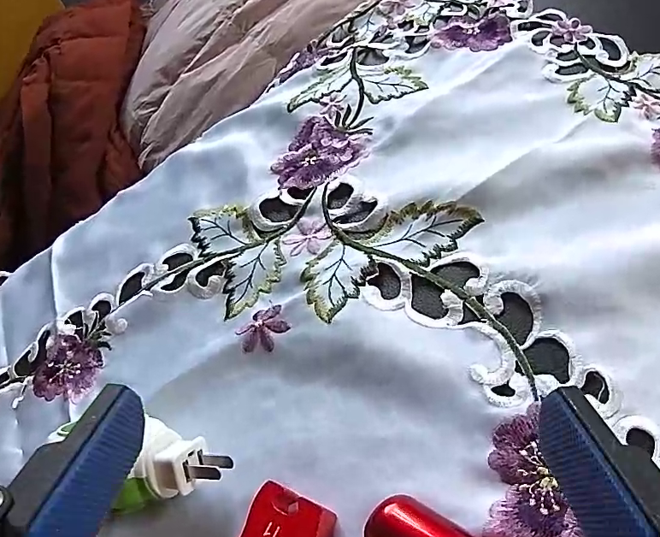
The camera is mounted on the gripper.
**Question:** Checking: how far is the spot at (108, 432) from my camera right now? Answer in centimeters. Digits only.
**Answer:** 9.4

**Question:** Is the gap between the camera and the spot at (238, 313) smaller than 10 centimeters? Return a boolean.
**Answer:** False

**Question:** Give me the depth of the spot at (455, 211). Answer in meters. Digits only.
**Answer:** 0.259

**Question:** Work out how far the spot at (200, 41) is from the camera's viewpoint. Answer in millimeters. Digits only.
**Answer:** 498

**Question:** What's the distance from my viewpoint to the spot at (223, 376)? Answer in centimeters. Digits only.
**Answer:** 25.5

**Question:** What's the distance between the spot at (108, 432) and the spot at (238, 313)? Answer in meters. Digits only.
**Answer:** 0.181

